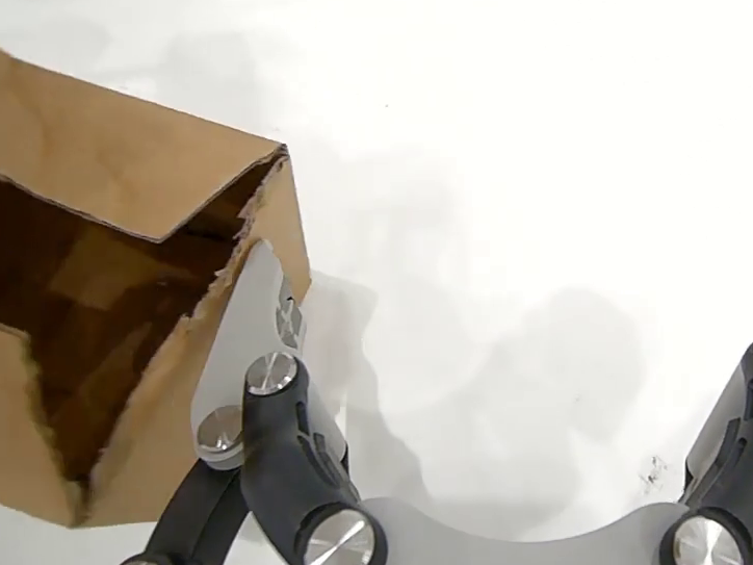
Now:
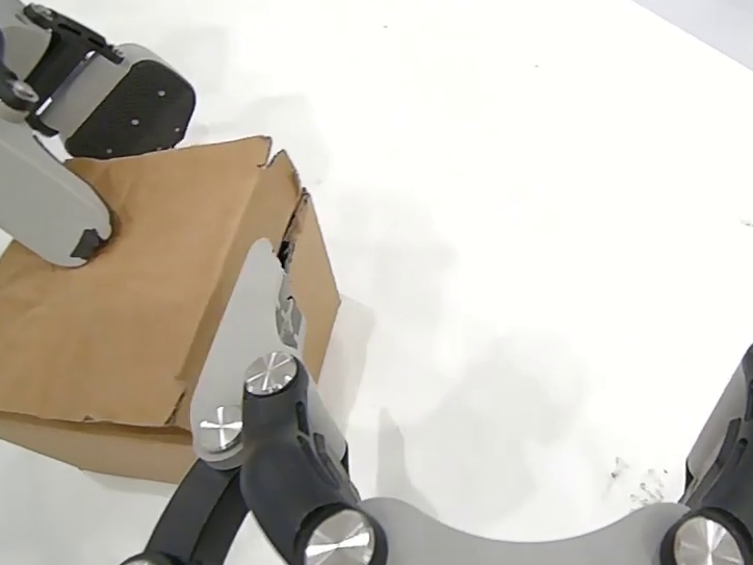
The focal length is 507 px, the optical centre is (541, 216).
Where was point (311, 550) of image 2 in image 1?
on the gripper
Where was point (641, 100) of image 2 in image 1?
[654, 28]
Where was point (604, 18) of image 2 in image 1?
out of view
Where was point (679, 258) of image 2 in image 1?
[706, 207]
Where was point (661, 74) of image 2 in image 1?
out of view
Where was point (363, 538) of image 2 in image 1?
on the gripper
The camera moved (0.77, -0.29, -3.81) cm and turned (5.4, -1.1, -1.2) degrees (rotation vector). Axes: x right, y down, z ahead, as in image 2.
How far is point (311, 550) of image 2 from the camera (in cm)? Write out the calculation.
In image 1: it moves with the camera, so can't triangulate
Estimated depth: about 5.7 cm
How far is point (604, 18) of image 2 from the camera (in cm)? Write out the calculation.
In image 1: out of view, so can't triangulate
Estimated depth: about 40.2 cm
